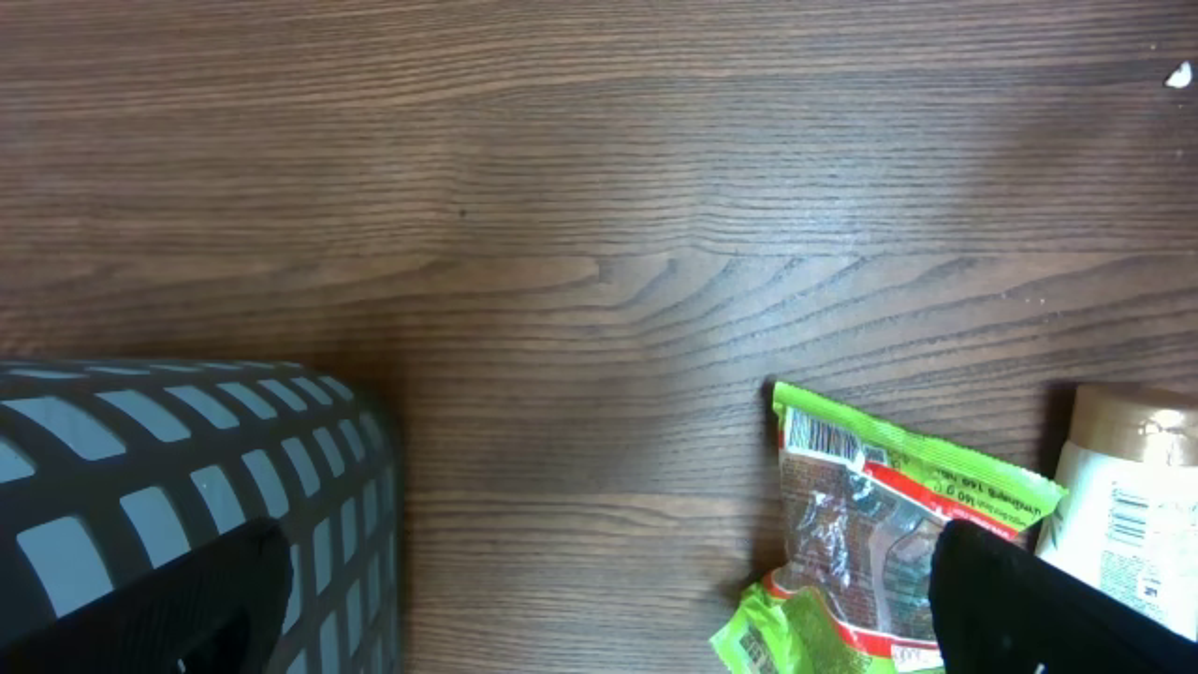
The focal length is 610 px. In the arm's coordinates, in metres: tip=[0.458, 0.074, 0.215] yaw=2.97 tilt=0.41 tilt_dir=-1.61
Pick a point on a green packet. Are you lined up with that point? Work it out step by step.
Green packet: pixel (880, 480)
Going straight down, the gripper lands at: (624, 383)
Error right in the image ≈ 0.116 m
Error up in the image ≈ -0.038 m
Image right, in the arm's axes = (cos(yaw), sin(yaw)) = (cos(2.97), sin(2.97)) = (-0.985, 0.171)
Image up, in the arm's axes = (-sin(yaw), cos(yaw)) = (-0.171, -0.985)
Move = error right × image right + error up × image up = 0.116 × (-0.985, 0.171) + (-0.038) × (-0.171, -0.985) = (-0.108, 0.057) m
Target = tip + move = (0.458, 0.074) + (-0.108, 0.057) = (0.350, 0.131) m
Distance to move = √((-0.108)² + 0.057²) = 0.122 m
Lined up (within 0.02 m)? 0.122 ≥ 0.02, so no
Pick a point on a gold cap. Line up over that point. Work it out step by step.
Gold cap: pixel (1133, 422)
Going straight down, the gripper lands at: (624, 383)
Error right in the image ≈ 0.223 m
Error up in the image ≈ -0.009 m
Image right, in the arm's axes = (cos(yaw), sin(yaw)) = (cos(2.97), sin(2.97)) = (-0.985, 0.171)
Image up, in the arm's axes = (-sin(yaw), cos(yaw)) = (-0.171, -0.985)
Move = error right × image right + error up × image up = 0.223 × (-0.985, 0.171) + (-0.009) × (-0.171, -0.985) = (-0.218, 0.047) m
Target = tip + move = (0.458, 0.074) + (-0.218, 0.047) = (0.240, 0.121) m
Distance to move = √((-0.218)² + 0.047²) = 0.223 m
Lined up to begin with (within 0.02 m)? 0.223 ≥ 0.02, so no
